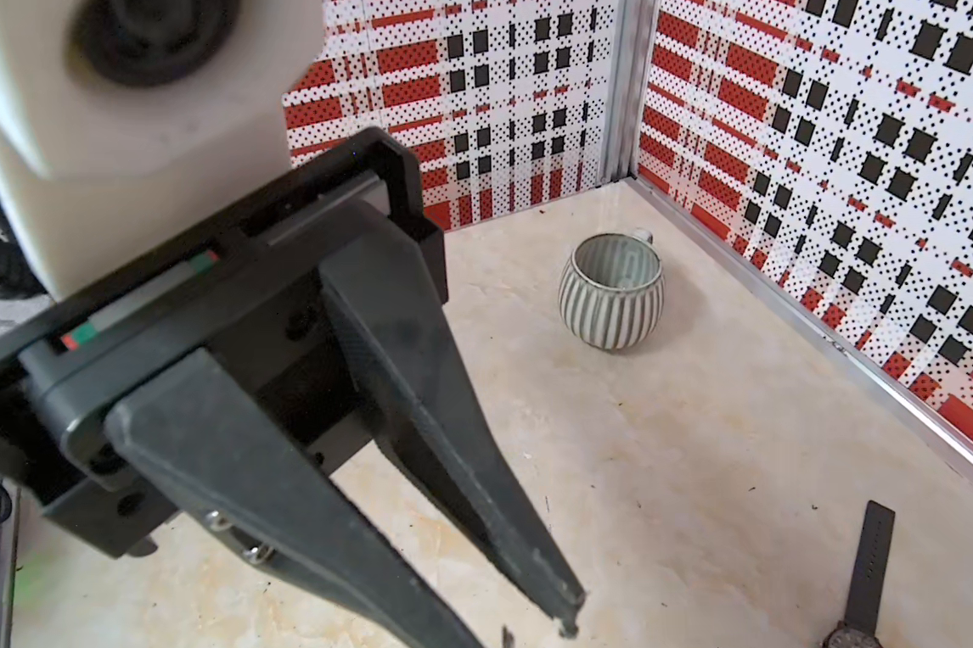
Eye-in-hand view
### Judging by the image, how wide do you think the grey ribbed cup at (626, 296) is?
A: 16cm B: 9cm
B

### Give me the depth of the grey ribbed cup at (626, 296).
A: 51cm B: 26cm
A

